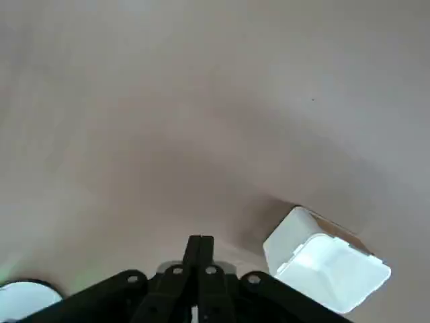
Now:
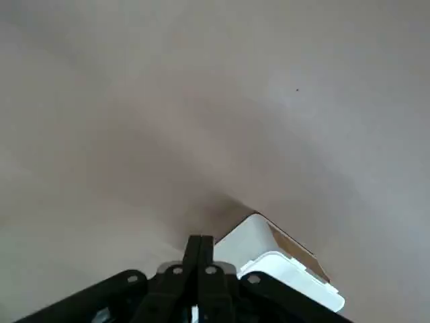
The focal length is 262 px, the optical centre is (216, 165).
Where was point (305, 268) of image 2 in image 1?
[348, 244]
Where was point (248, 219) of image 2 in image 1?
[292, 211]
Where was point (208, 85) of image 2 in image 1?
[242, 110]
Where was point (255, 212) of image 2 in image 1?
[297, 205]
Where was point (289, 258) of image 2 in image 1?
[333, 238]
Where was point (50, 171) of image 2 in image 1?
[131, 198]
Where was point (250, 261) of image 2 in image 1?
[300, 245]
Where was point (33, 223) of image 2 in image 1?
[121, 241]
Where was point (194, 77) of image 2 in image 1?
[230, 107]
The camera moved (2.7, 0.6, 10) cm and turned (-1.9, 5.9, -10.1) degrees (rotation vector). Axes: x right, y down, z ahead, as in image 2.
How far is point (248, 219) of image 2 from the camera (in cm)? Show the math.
Match in image 1: (292, 211)
Lens distortion: small
Without the rotation = (292, 211) rotated by (1.9, -5.9, 10.1) degrees = (255, 211)
Parallax in y = 211 - 219 = -8 px, too small to triangulate
Estimated depth: about 47.3 cm
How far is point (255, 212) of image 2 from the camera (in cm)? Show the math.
Match in image 1: (297, 205)
Lens distortion: small
Without the rotation = (297, 205) rotated by (1.9, -5.9, 10.1) degrees = (261, 206)
Parallax in x = 261 - 255 = 6 px, too small to triangulate
Estimated depth: about 47.9 cm
